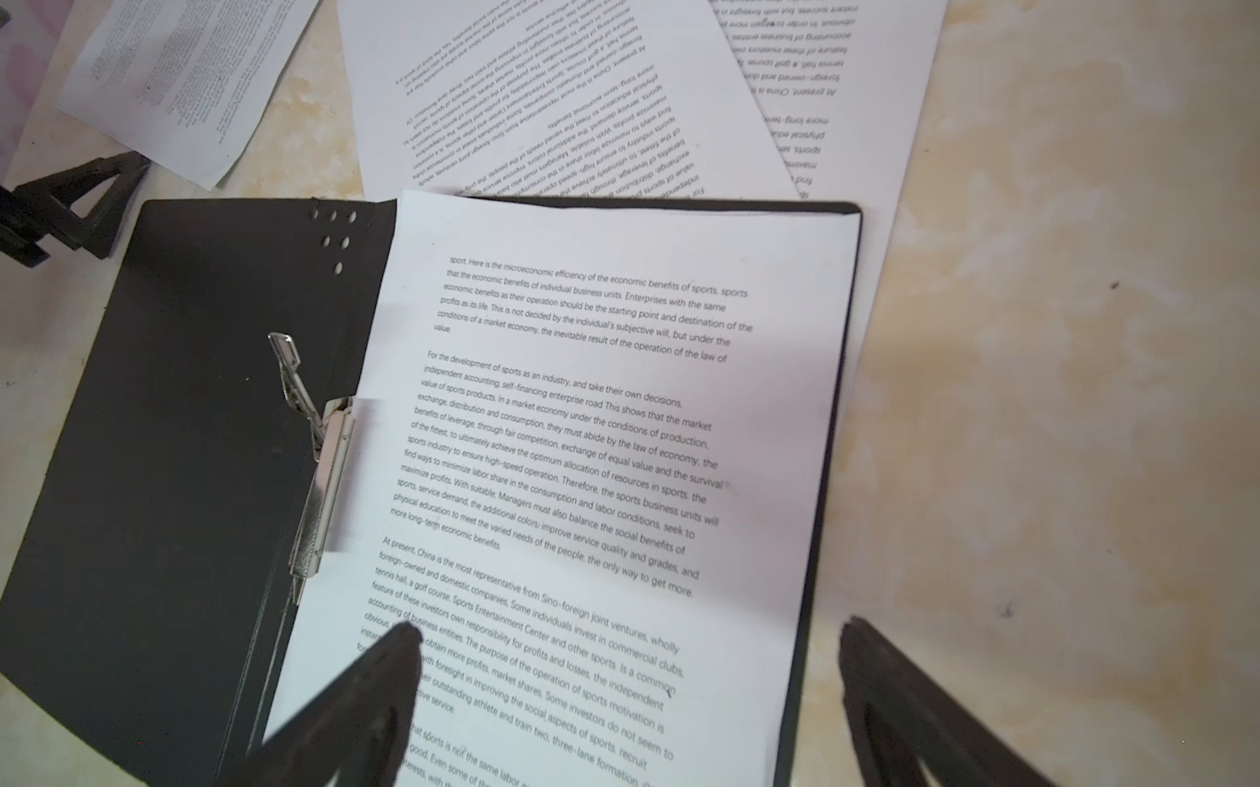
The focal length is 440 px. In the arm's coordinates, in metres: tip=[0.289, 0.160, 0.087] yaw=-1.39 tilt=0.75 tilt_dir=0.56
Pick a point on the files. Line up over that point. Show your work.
Files: at (599, 443)
Going straight down, the gripper lands at: (685, 585)
Gap right in the image ≈ -0.034 m
Gap up in the image ≈ 0.050 m
Image right, in the arm's axes = (cos(yaw), sin(yaw)) = (cos(-1.39), sin(-1.39)) = (0.180, -0.984)
Image up, in the arm's axes = (-sin(yaw), cos(yaw)) = (0.984, 0.180)
Move = gap right × image right + gap up × image up = -0.034 × (0.180, -0.984) + 0.050 × (0.984, 0.180) = (0.043, 0.042) m
New position = tip + move = (0.289, 0.160) + (0.043, 0.042) = (0.332, 0.202) m
Length of the move = √(0.043² + 0.042²) = 0.060 m
Lined up already (within 0.02 m)? 0.060 ≥ 0.02, so no
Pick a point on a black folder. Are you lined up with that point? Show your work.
Black folder: at (191, 408)
Going straight down, the gripper lands at: (685, 585)
Gap right in the image ≈ -0.301 m
Gap up in the image ≈ 0.081 m
Image right, in the arm's axes = (cos(yaw), sin(yaw)) = (cos(-1.39), sin(-1.39)) = (0.180, -0.984)
Image up, in the arm's axes = (-sin(yaw), cos(yaw)) = (0.984, 0.180)
Move = gap right × image right + gap up × image up = -0.301 × (0.180, -0.984) + 0.081 × (0.984, 0.180) = (0.026, 0.311) m
New position = tip + move = (0.289, 0.160) + (0.026, 0.311) = (0.315, 0.471) m
Length of the move = √(0.026² + 0.311²) = 0.312 m
Lined up (within 0.02 m)? 0.312 ≥ 0.02, so no
